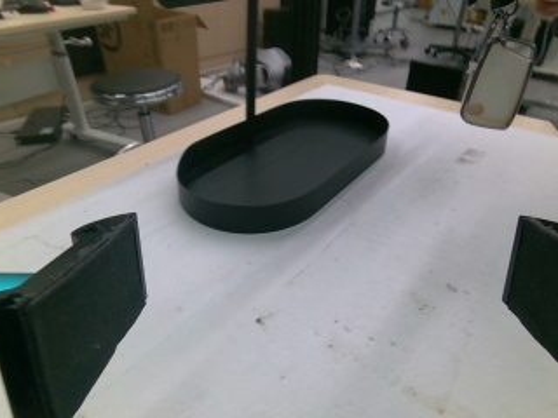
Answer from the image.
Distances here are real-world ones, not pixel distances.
straight-line distance the spot at (7, 182) to the spot at (231, 249): 1.7 m
sensor-to-spot at (480, 387) distance: 0.2 m
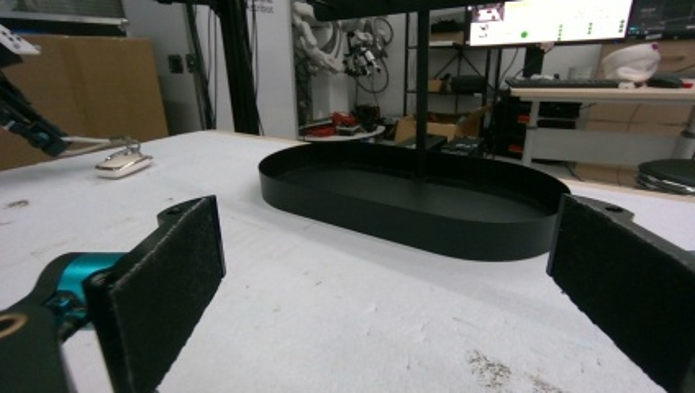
straight-line distance the spot at (212, 72) to the spot at (638, 143): 2.0 m
sensor-to-spot at (99, 103) distance: 1.7 m
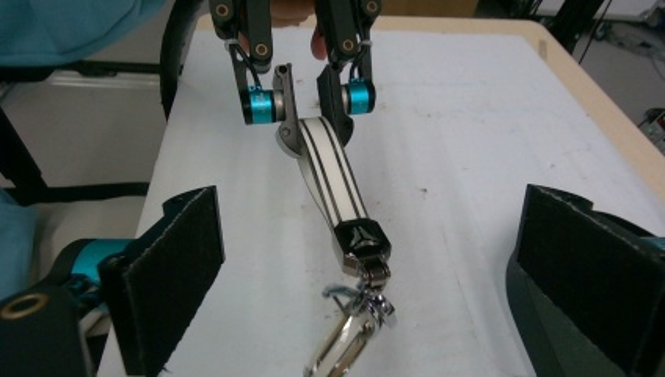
straight-line distance the spot at (389, 115) to the spot at (199, 170): 0.2 m
sensor-to-spot at (389, 115) distance: 0.4 m
